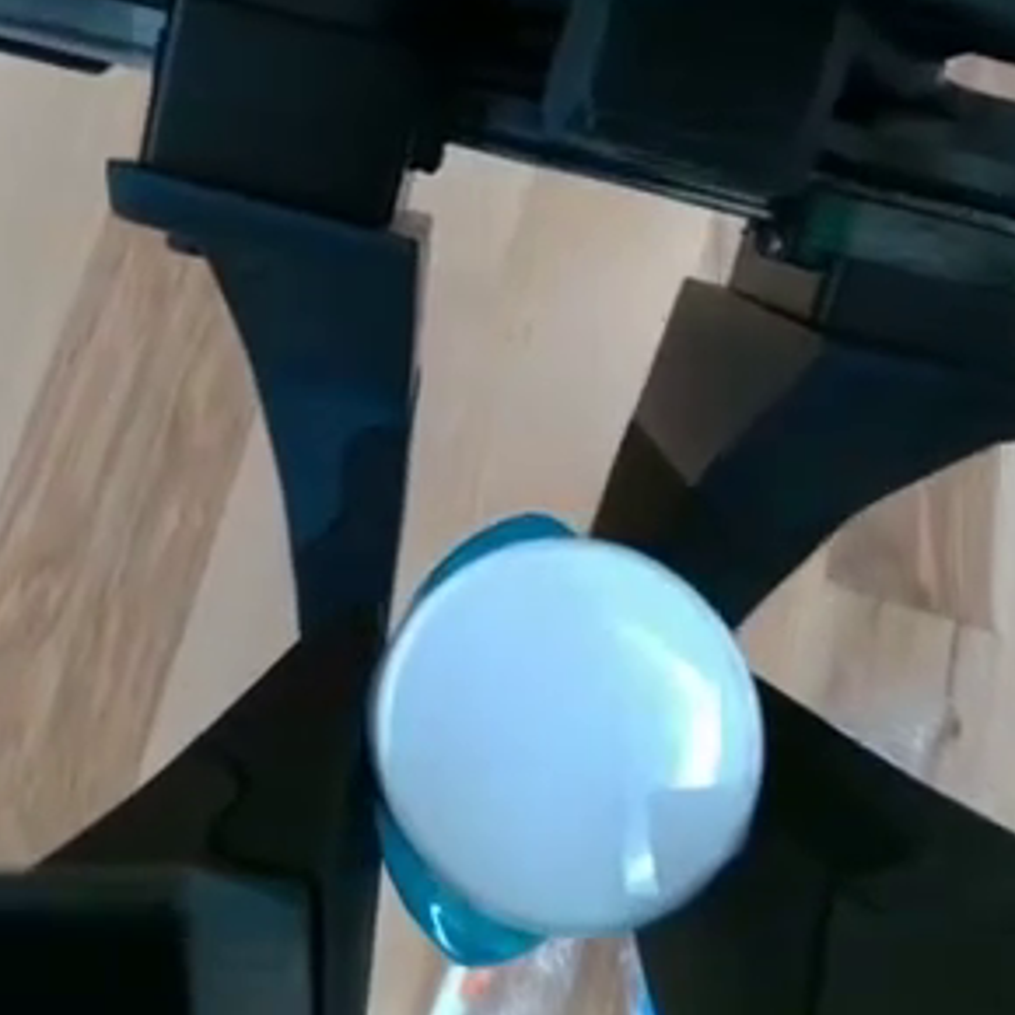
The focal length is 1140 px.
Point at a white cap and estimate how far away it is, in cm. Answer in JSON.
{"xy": [568, 719], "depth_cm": 6.5}
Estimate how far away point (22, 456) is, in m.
0.243
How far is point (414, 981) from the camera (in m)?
0.225
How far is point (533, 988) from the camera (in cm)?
22.4
